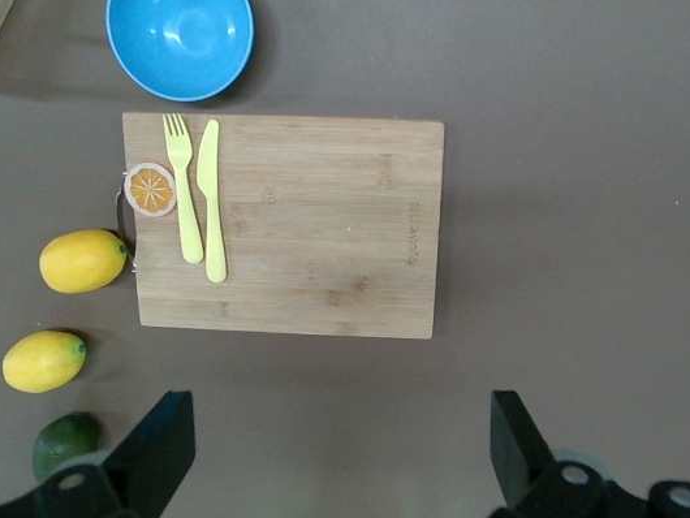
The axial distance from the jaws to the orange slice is 37.4 cm.
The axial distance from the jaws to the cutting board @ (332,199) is 37.4 cm.
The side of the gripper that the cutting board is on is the left.
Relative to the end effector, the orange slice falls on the left.
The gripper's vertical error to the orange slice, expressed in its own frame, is 6.0 cm up.
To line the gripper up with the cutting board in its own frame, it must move 4.2 cm up.
